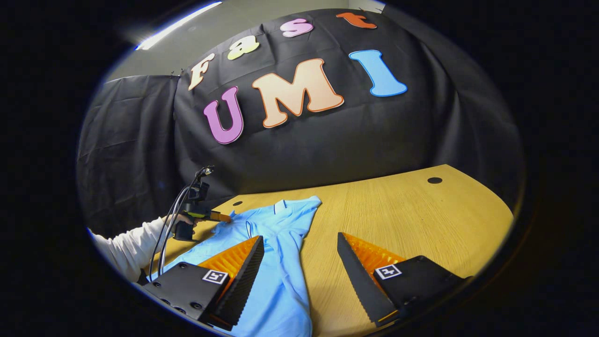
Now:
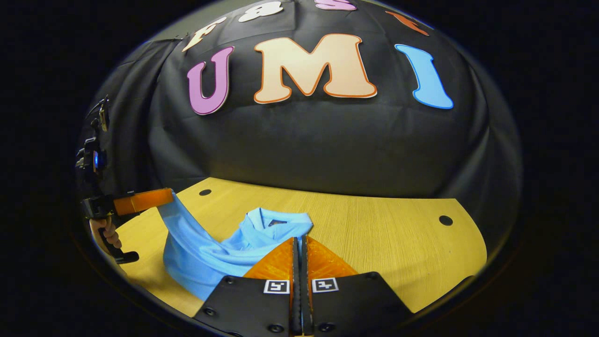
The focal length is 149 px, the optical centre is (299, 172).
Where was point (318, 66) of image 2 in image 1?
[299, 92]
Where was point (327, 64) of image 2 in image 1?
[305, 89]
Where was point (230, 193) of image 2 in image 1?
[257, 200]
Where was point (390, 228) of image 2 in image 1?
[381, 194]
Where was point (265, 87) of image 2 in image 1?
[269, 116]
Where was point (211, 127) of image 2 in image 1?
[235, 152]
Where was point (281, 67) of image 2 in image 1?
[276, 98]
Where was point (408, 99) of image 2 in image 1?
[368, 97]
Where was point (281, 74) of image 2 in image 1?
[277, 103]
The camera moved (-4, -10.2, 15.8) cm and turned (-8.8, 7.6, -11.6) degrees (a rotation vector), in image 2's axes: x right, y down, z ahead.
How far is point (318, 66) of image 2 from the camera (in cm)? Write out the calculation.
In image 1: (299, 92)
Lens distortion: too large to triangulate
Depth by eye ≈ 32.8 cm
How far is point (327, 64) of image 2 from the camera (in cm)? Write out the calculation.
In image 1: (305, 89)
Lens distortion: too large to triangulate
Depth by eye ≈ 31.9 cm
